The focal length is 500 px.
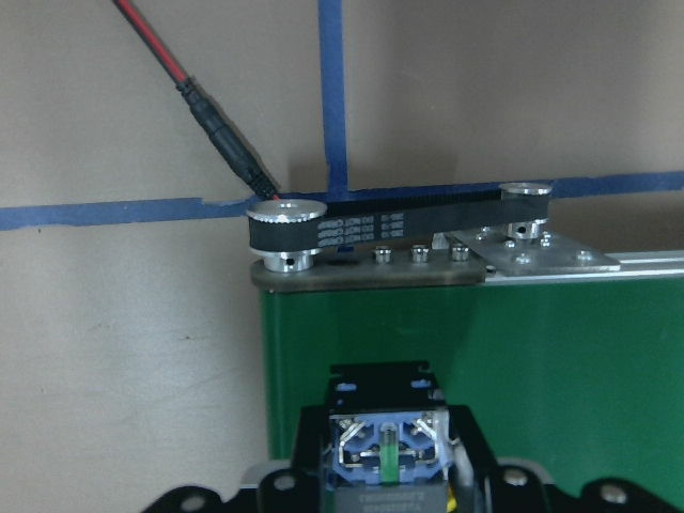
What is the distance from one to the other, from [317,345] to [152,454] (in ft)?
0.485

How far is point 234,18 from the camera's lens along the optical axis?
20.6cm

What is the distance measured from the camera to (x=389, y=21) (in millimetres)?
214

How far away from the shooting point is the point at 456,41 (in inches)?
8.66

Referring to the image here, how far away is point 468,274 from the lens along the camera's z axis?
17.4cm

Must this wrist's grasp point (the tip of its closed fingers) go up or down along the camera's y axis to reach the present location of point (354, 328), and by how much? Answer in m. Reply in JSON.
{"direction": "up", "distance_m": 0.033}

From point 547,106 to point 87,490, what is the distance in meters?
0.308

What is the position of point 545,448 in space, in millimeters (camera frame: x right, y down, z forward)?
(83, 79, 205)

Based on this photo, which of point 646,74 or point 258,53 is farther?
point 646,74

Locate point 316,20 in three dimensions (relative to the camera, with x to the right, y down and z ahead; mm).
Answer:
(-12, -101, 210)

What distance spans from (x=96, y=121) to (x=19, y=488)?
0.651 feet

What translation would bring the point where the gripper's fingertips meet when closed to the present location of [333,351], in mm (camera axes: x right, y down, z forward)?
(-16, -24, 17)

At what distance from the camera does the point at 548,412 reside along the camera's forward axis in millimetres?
198

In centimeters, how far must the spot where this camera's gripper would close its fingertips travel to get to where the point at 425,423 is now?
2.6

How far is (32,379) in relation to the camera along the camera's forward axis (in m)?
0.243

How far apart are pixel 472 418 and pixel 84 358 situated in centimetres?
19.2

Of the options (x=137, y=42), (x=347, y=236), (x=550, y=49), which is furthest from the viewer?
(x=550, y=49)

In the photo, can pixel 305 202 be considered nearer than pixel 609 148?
Yes

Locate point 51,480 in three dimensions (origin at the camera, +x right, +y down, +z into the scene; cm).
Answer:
(-15.5, 11.8, 26.1)

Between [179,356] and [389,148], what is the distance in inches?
5.74

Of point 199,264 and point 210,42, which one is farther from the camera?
point 199,264

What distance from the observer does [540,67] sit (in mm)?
228

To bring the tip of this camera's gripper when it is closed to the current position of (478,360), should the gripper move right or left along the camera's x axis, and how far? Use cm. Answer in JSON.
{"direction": "right", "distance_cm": 3.8}

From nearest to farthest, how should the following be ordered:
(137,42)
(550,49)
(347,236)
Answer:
1. (347,236)
2. (137,42)
3. (550,49)

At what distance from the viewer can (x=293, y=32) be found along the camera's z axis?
0.691 feet

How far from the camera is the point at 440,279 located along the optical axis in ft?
0.564

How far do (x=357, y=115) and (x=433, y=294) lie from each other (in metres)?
0.095
